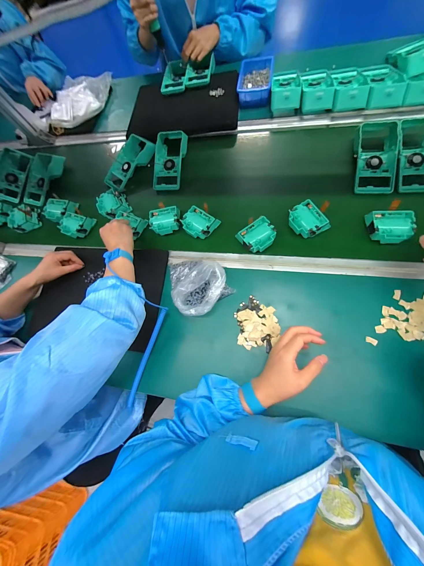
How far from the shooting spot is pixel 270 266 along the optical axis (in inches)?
20.21

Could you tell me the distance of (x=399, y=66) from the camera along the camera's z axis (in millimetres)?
578

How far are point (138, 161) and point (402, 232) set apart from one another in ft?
2.33

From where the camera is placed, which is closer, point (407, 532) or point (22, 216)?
point (407, 532)

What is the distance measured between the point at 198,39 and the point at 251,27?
190mm

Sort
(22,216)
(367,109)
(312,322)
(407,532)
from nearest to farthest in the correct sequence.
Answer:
(407,532) < (312,322) < (367,109) < (22,216)

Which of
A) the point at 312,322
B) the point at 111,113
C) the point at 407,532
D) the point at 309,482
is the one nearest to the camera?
the point at 407,532

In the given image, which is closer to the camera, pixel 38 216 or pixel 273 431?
pixel 273 431

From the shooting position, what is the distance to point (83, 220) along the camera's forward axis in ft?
2.09

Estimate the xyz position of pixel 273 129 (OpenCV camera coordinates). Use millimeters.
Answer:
(183, -454, 654)

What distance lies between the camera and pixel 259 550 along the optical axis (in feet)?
0.54

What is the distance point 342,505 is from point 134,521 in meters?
0.19

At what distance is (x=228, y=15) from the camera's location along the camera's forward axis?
725mm

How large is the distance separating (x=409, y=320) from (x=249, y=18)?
1020 mm

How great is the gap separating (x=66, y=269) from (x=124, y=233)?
0.710 ft

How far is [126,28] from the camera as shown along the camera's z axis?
0.78 metres

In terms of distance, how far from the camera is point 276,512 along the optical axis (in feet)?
0.60

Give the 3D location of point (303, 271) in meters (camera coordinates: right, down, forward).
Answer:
(0.205, -0.025, 0.495)

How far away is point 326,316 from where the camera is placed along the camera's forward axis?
453 millimetres

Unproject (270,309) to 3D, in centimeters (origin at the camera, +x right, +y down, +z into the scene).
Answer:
(12.7, 5.8, 47.8)

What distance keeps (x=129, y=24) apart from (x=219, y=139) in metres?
0.56

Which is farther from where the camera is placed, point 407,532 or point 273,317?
point 273,317

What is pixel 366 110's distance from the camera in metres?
0.59
